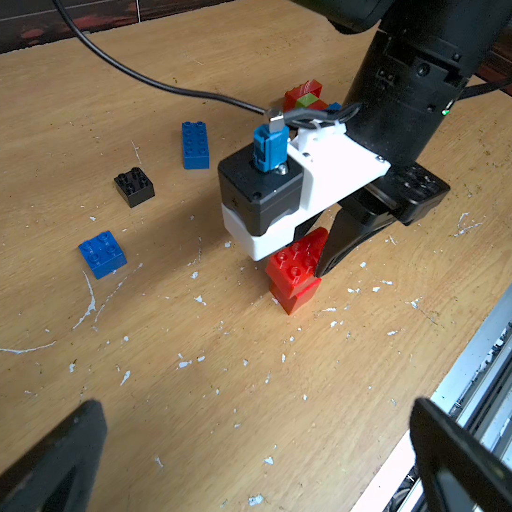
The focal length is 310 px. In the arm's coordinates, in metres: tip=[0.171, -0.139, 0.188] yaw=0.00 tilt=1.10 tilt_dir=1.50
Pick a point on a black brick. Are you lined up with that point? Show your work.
Black brick: at (135, 186)
Spot straight below the gripper: (219, 453)
Offset right in the picture ≈ -0.106 m
Offset up in the picture ≈ 0.233 m
Picture right, in the arm's axes = (cos(yaw), sin(yaw)) = (cos(0.00), sin(0.00)) = (1.000, 0.000)
Picture up, in the arm's axes = (-sin(yaw), cos(yaw)) = (0.000, 1.000)
Move = offset right × picture right + offset up × picture up = -0.106 × (1.000, 0.000) + 0.233 × (0.000, 1.000) = (-0.106, 0.233) m
Target = tip + move = (0.171, -0.139) + (-0.106, 0.233) = (0.065, 0.094) m
Distance to move = √((-0.106)² + 0.233²) = 0.256 m
Lined up (within 0.02 m)? 0.256 ≥ 0.02, so no
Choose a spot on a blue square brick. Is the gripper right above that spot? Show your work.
Blue square brick: at (102, 254)
Spot straight below the gripper: (219, 453)
Offset right in the picture ≈ -0.120 m
Offset up in the picture ≈ 0.149 m
Picture right, in the arm's axes = (cos(yaw), sin(yaw)) = (cos(0.00), sin(0.00)) = (1.000, 0.000)
Picture up, in the arm's axes = (-sin(yaw), cos(yaw)) = (0.000, 1.000)
Move = offset right × picture right + offset up × picture up = -0.120 × (1.000, 0.000) + 0.149 × (0.000, 1.000) = (-0.120, 0.149) m
Target = tip + move = (0.171, -0.139) + (-0.120, 0.149) = (0.051, 0.010) m
Distance to move = √((-0.120)² + 0.149²) = 0.191 m
Lined up (within 0.02 m)? 0.191 ≥ 0.02, so no
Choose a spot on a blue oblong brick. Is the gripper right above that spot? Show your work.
Blue oblong brick: at (194, 144)
Spot straight below the gripper: (219, 453)
Offset right in the picture ≈ -0.047 m
Offset up in the picture ≈ 0.305 m
Picture right, in the arm's axes = (cos(yaw), sin(yaw)) = (cos(0.00), sin(0.00)) = (1.000, 0.000)
Picture up, in the arm's axes = (-sin(yaw), cos(yaw)) = (0.000, 1.000)
Move = offset right × picture right + offset up × picture up = -0.047 × (1.000, 0.000) + 0.305 × (0.000, 1.000) = (-0.047, 0.305) m
Target = tip + move = (0.171, -0.139) + (-0.047, 0.305) = (0.124, 0.166) m
Distance to move = √((-0.047)² + 0.305²) = 0.309 m
Lined up (within 0.02 m)? 0.309 ≥ 0.02, so no
